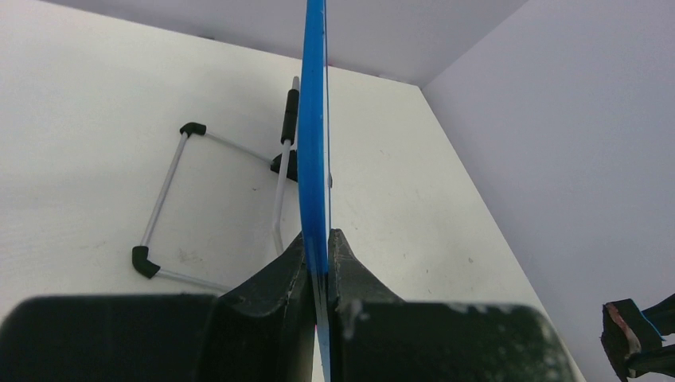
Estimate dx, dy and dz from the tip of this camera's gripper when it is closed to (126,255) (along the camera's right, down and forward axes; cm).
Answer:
(-14.9, 2.8, 10.3)

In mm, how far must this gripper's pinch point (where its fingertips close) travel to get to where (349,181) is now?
316

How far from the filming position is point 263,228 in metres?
0.341

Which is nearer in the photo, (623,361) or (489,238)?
(623,361)

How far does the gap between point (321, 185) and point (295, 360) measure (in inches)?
1.64

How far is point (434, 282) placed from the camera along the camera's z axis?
1.564 feet

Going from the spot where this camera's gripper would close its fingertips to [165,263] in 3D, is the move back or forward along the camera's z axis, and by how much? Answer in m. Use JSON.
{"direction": "forward", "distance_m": 0.117}

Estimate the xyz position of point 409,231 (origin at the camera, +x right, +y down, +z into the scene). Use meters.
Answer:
(0.106, 0.053, 0.497)

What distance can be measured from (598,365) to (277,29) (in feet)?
2.700

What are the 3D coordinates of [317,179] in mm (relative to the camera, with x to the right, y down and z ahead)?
(-4, -4, 78)

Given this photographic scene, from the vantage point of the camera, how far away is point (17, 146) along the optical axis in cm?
24.1

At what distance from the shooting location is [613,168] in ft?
1.963

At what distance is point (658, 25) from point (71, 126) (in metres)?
0.803

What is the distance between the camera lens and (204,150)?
33.9cm

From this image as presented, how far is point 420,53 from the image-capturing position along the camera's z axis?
2.234ft

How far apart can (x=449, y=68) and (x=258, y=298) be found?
0.815 m

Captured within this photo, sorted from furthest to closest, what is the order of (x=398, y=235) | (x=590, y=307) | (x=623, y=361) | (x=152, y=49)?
(x=590, y=307)
(x=398, y=235)
(x=152, y=49)
(x=623, y=361)

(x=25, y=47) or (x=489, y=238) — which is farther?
(x=489, y=238)

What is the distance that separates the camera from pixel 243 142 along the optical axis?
375 mm

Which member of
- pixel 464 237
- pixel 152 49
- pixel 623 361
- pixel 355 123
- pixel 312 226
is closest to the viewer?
pixel 312 226

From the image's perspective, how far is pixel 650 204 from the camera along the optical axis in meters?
0.571

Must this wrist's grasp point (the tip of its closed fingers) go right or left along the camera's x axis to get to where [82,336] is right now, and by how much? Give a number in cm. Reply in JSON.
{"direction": "left", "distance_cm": 1.9}

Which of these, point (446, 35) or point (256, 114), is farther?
point (446, 35)

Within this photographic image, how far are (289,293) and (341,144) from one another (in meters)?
0.422

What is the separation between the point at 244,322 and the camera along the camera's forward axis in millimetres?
43

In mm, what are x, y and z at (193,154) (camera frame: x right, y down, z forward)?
(-136, -39, 328)

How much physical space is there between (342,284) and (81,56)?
0.347 meters
